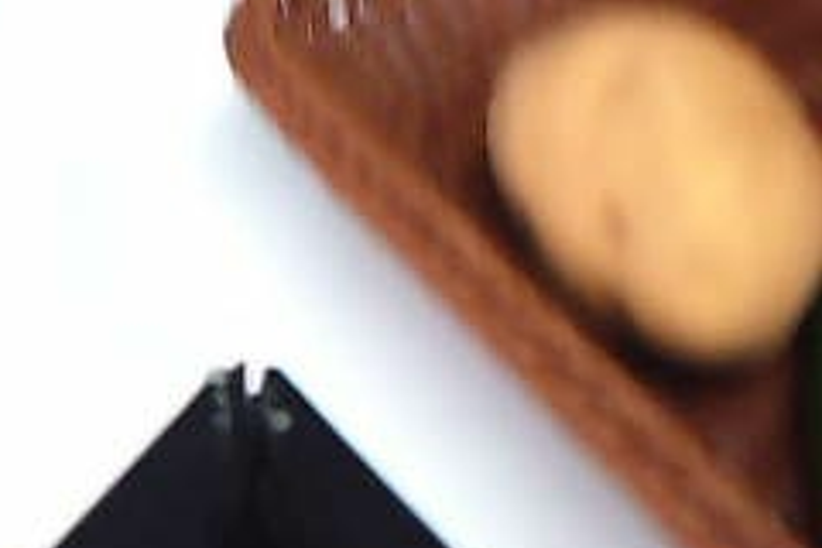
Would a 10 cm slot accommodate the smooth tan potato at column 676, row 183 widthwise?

Yes

